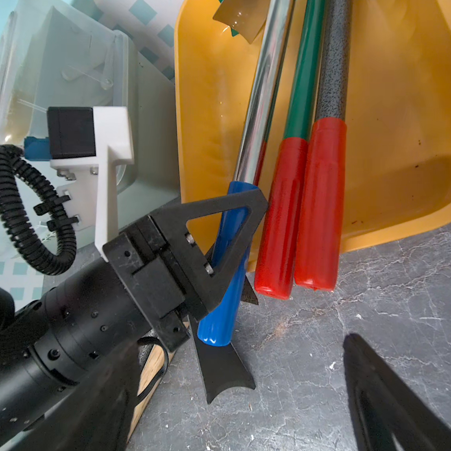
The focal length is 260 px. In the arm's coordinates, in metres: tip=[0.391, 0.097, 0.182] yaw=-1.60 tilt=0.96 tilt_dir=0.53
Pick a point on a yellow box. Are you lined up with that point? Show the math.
Yellow box: pixel (438, 105)
Spot straight below the gripper: (359, 326)
Error right in the picture ≈ 0.083 m
Error up in the picture ≈ 0.160 m
Picture right, in the arm's axes = (cos(yaw), sin(yaw)) = (cos(-1.60), sin(-1.60)) = (-0.029, -1.000)
Picture up, in the arm's axes = (-sin(yaw), cos(yaw)) = (1.000, -0.029)
Move = error right × picture right + error up × picture up = 0.083 × (-0.029, -1.000) + 0.160 × (1.000, -0.029) = (0.158, -0.088) m
Target = tip + move = (0.391, 0.097) + (0.158, -0.088) = (0.549, 0.009) m
Length of the move = √(0.158² + (-0.088)²) = 0.181 m
Lined up (within 0.02 m)? 0.181 ≥ 0.02, so no
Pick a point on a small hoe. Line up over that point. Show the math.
Small hoe: pixel (259, 101)
Spot straight below the gripper: (359, 326)
Error right in the picture ≈ -0.030 m
Error up in the picture ≈ 0.159 m
Picture right, in the arm's axes = (cos(yaw), sin(yaw)) = (cos(-1.60), sin(-1.60)) = (-0.029, -1.000)
Picture up, in the arm's axes = (-sin(yaw), cos(yaw)) = (1.000, -0.029)
Move = error right × picture right + error up × picture up = -0.030 × (-0.029, -1.000) + 0.159 × (1.000, -0.029) = (0.160, 0.025) m
Target = tip + move = (0.391, 0.097) + (0.160, 0.025) = (0.551, 0.122) m
Length of the move = √(0.160² + 0.025²) = 0.162 m
Lined up to begin with (within 0.02 m)? 0.162 ≥ 0.02, so no
